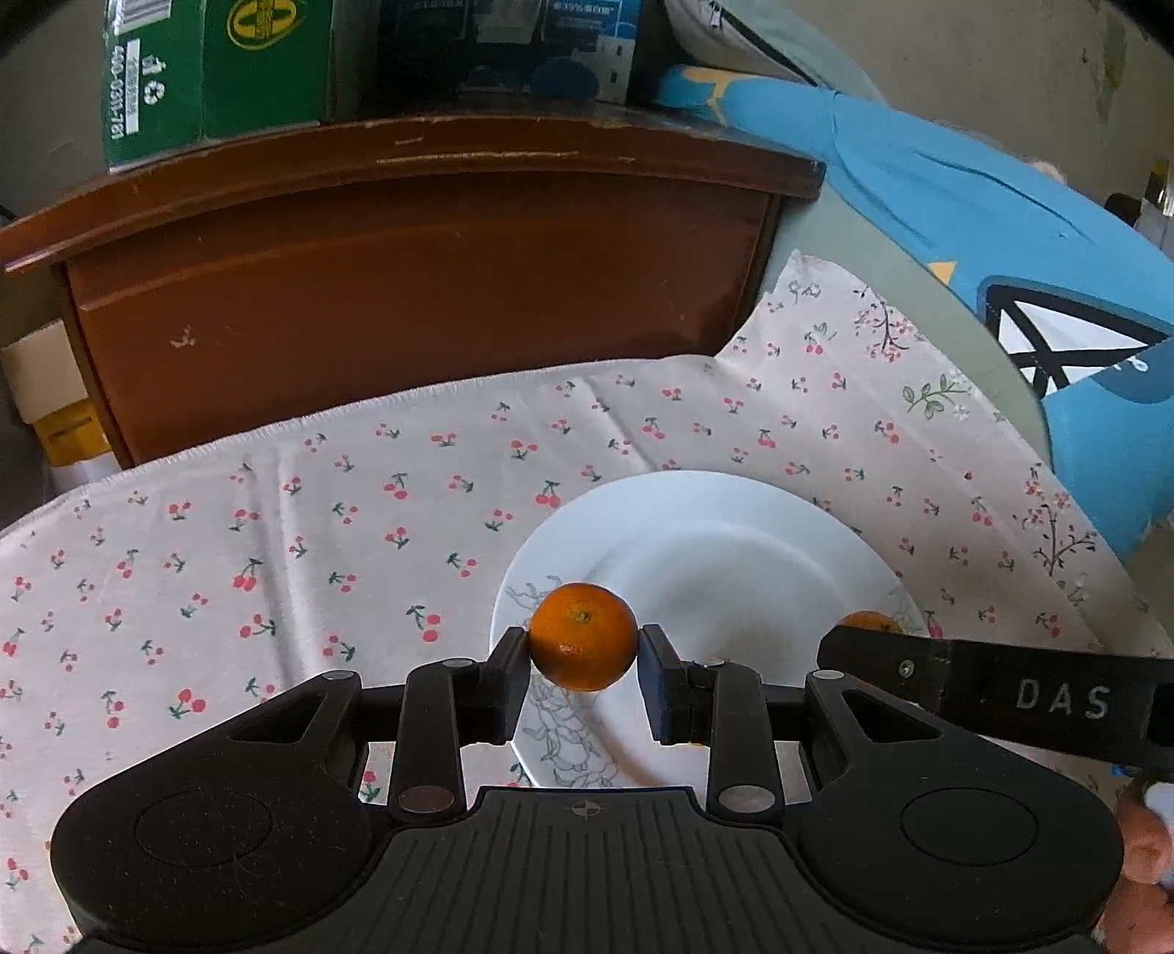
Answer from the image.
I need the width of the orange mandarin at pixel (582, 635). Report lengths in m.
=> 0.029 m
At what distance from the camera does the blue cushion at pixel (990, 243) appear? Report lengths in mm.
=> 213 mm
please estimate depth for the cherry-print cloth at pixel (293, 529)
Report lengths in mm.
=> 234 mm
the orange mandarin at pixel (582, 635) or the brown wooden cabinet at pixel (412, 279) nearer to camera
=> the orange mandarin
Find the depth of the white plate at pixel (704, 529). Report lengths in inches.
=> 10.5 in
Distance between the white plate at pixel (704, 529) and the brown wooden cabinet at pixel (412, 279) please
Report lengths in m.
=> 0.200 m
